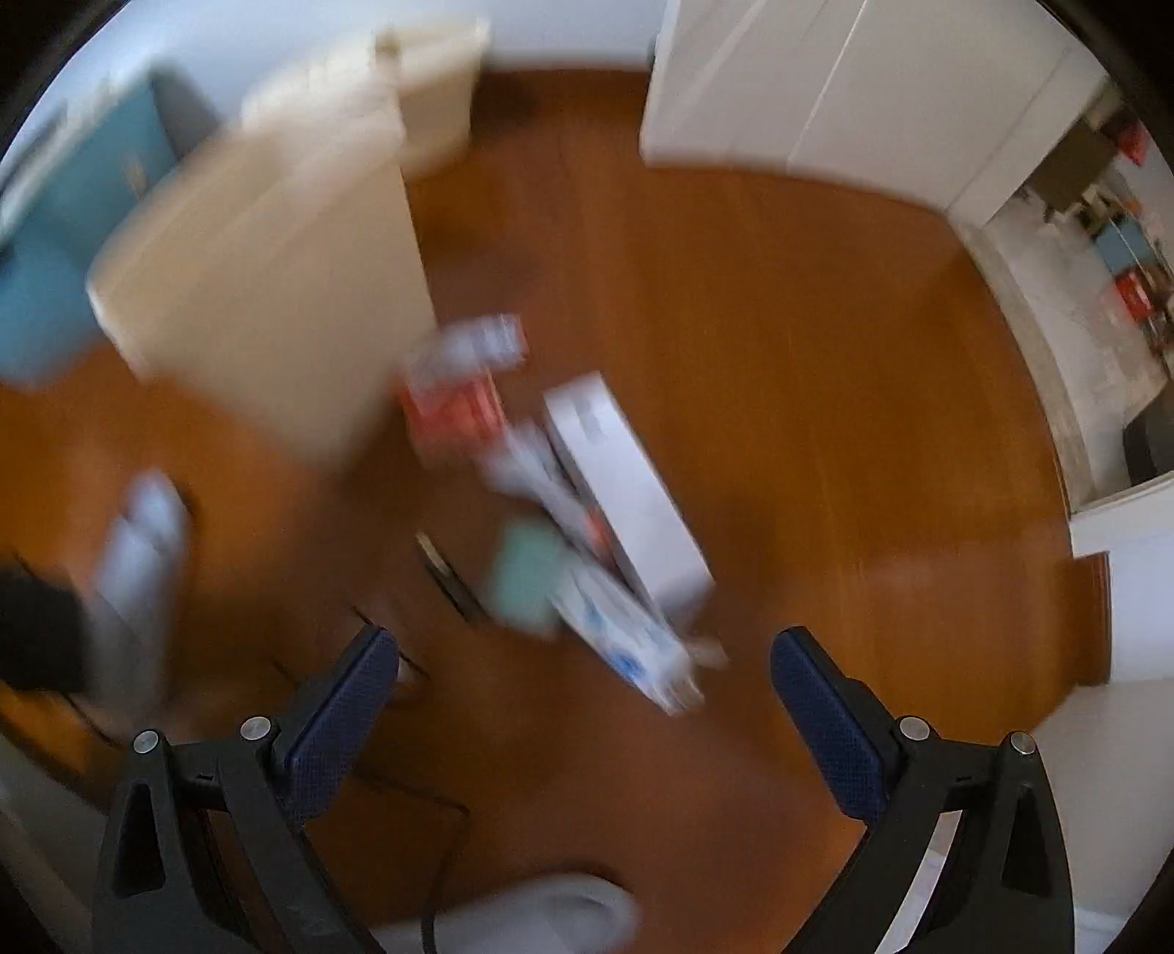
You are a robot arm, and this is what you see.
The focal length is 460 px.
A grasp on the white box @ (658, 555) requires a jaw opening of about 5.7 centimeters.
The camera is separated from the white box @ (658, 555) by 36.0 centimeters.
